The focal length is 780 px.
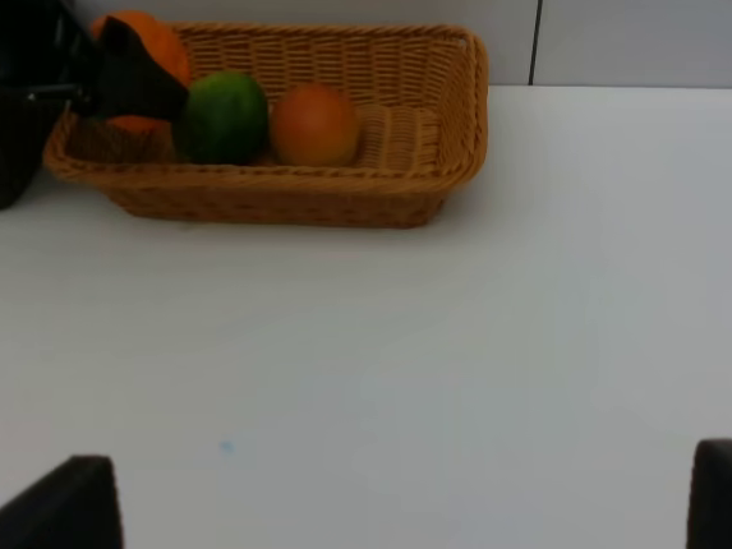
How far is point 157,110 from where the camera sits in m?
0.51

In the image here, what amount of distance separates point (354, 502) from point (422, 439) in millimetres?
52

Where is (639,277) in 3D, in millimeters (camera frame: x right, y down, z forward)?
(179, 2, 508)

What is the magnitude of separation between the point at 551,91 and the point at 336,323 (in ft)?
0.98

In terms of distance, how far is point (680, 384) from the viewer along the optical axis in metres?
0.45

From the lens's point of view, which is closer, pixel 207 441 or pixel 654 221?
pixel 207 441

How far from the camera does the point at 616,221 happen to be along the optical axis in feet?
1.78

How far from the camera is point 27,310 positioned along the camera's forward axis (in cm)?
51.4

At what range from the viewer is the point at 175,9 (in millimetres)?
632

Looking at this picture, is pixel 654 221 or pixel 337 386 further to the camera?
pixel 654 221

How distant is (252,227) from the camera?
0.56m

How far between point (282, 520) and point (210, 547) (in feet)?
0.13

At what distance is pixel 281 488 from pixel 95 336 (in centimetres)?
16.6

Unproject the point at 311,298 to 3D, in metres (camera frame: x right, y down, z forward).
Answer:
(-0.036, 0.015, 0.509)

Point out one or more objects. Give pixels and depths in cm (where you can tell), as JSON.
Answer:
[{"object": "orange tangerine", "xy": [151, 37]}, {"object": "light tan basket", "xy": [291, 203], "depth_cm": 52.4}, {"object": "orange-red round fruit", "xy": [313, 123], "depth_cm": 55.4}, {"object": "green lime-like fruit", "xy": [224, 115], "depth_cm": 55.5}]

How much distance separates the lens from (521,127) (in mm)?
621

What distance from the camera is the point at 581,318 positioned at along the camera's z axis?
486mm

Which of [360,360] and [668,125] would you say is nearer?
[360,360]
